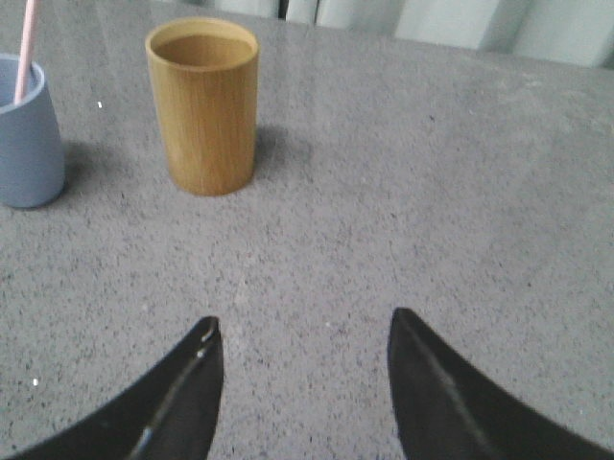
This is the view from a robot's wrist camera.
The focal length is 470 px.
What is the depth gap between the gripper fingertips and the chopstick at (26, 50), along the approach direction only, in millimeters? -> 243 mm
How far does the chopstick at (26, 50) sit to either side of the jaws, in millimeters? -> left by 193 mm
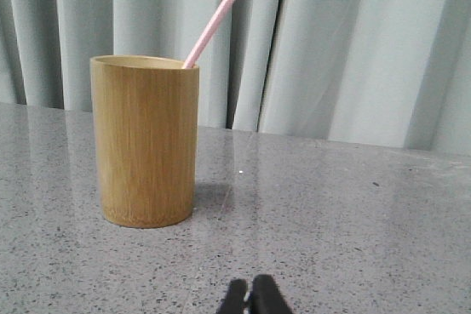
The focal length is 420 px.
What is the depth gap between the gripper fingertips and the bamboo cup at (146, 140), along the approach direction only, in millimeters? -> 209 mm
How far does the chopstick at (208, 32) sit to either side of the jaws, in millimeters? -> left by 39 mm
